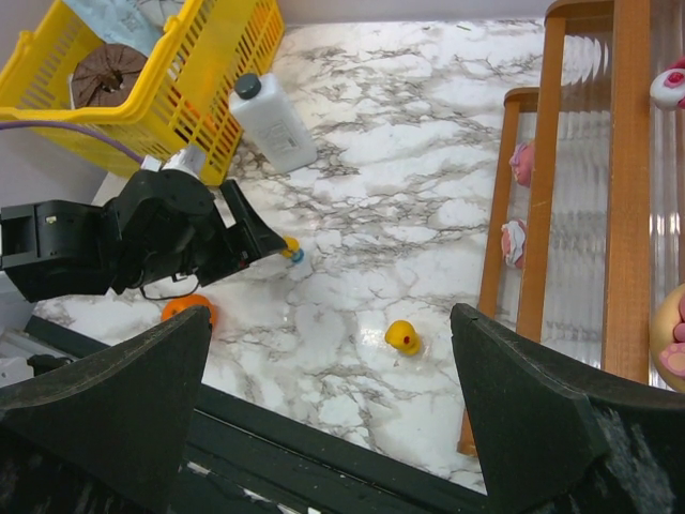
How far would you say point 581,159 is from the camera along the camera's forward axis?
1.852 ft

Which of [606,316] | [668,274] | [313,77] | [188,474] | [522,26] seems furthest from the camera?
[313,77]

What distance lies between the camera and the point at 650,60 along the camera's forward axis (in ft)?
0.891

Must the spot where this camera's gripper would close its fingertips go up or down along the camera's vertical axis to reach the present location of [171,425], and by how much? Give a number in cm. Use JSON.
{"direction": "down", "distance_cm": 2.6}

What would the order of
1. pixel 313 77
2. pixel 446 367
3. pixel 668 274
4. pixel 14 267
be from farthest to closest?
pixel 313 77 → pixel 446 367 → pixel 14 267 → pixel 668 274

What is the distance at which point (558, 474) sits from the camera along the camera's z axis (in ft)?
0.244

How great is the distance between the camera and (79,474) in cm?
7.6

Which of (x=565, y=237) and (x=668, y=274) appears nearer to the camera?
(x=668, y=274)

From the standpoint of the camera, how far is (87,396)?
78 mm

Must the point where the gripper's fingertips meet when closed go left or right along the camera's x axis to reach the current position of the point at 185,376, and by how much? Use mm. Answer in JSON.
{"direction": "left", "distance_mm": 42}

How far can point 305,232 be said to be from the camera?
0.658 metres

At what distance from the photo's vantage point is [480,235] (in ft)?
1.873

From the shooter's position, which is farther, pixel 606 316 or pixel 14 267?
pixel 14 267

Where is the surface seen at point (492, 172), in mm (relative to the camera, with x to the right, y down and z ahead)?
(211, -123, 599)

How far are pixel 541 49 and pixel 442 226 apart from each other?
33.6 centimetres

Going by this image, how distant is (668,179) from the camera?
10.61 inches

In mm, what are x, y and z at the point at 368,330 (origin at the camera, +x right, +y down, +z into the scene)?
(31, 96, 569)

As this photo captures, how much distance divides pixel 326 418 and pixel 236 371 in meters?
0.155

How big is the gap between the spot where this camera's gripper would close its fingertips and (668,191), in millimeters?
255

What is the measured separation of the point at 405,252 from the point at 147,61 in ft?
1.468

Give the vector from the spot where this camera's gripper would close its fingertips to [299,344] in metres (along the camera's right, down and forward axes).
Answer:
(-0.059, 0.100, 0.443)

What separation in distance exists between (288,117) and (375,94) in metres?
0.193

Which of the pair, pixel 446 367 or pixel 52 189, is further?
pixel 52 189

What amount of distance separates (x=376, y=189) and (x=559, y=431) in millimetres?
592

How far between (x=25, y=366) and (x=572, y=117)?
80.1 cm

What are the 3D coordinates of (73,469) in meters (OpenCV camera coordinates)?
(-0.049, 0.038, 0.075)

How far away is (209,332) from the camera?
0.492 feet
